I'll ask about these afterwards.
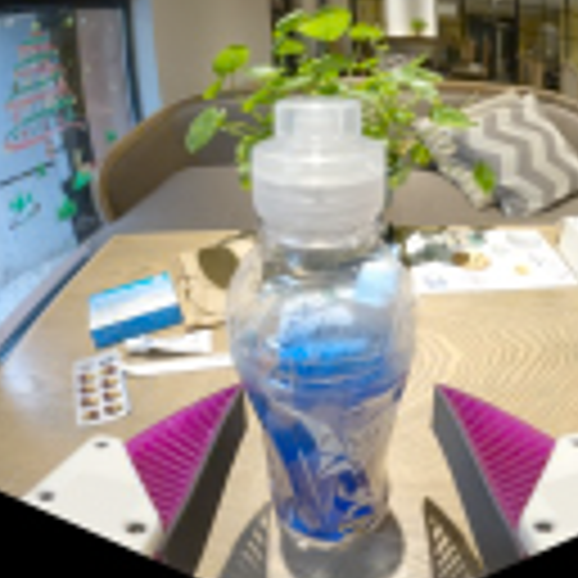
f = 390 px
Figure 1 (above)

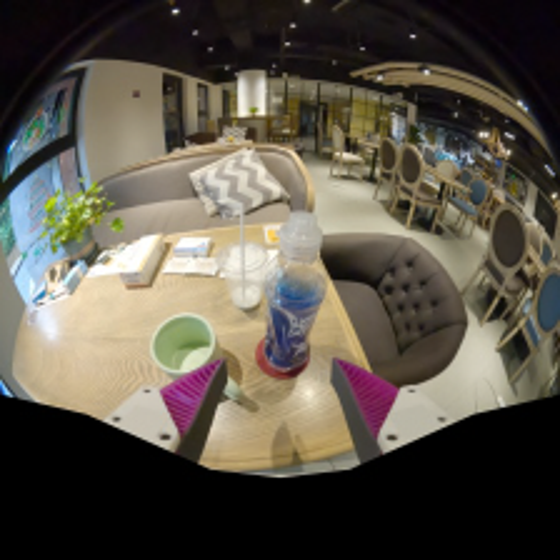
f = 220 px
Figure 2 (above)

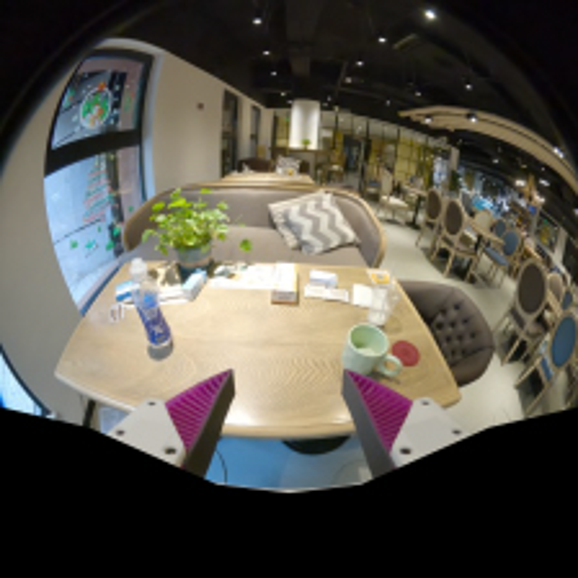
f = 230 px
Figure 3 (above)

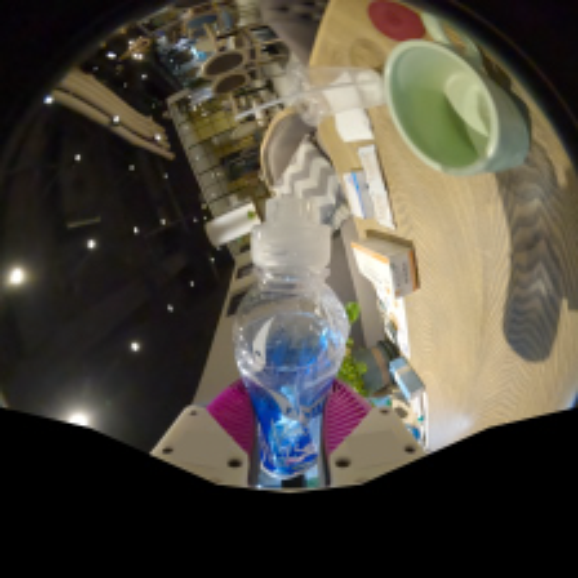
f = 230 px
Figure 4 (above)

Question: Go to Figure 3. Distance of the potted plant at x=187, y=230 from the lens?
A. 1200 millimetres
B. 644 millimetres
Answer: B

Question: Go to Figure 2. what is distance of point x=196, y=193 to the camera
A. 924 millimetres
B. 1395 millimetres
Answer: B

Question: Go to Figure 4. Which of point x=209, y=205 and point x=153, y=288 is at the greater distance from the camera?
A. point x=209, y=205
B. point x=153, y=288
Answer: A

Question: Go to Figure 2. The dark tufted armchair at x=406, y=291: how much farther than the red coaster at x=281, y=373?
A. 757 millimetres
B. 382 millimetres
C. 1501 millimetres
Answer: B

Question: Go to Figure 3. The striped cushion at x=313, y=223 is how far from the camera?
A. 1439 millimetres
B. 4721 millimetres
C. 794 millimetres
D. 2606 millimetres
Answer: A

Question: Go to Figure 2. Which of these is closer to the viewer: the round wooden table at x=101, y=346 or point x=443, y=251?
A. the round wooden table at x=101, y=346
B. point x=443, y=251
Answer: A

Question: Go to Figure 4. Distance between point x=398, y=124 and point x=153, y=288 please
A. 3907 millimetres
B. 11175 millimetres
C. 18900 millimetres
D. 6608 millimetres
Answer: A

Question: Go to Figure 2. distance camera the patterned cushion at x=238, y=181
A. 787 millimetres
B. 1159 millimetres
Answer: B

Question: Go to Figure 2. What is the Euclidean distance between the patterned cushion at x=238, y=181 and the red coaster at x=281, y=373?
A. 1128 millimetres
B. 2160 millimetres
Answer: A

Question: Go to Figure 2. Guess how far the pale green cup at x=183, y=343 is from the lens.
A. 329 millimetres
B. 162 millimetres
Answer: A

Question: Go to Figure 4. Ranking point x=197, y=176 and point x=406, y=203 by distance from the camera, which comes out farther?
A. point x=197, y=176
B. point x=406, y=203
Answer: A

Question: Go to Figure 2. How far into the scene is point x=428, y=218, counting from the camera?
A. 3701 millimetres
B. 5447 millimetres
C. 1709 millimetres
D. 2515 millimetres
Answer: D

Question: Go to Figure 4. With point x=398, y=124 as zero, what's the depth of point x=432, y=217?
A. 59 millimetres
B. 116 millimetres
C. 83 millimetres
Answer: B

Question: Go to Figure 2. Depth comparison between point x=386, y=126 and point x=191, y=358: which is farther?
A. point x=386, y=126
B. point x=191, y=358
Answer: A

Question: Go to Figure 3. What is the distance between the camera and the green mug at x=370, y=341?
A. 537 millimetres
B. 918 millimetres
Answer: A

